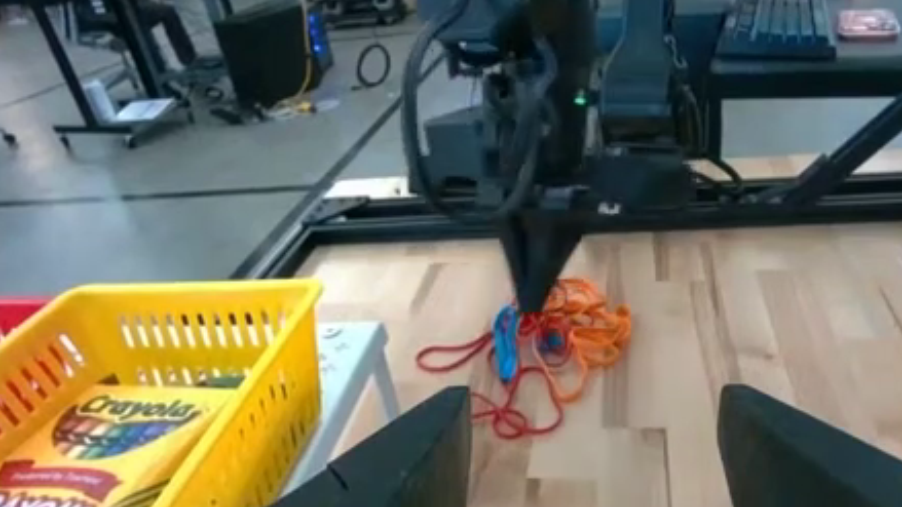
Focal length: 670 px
The side-to-side move that centers the gripper on the yellow basket at column 159, row 335 is 6.5in left.
Expressed in the hand's own frame, the displacement to the yellow crayon box at column 68, row 493 is 6.0in left, 2.7in down and 2.7in forward.
Looking down the gripper's axis, the fingertips are behind the yellow basket at column 159, row 335 by 5.9in.
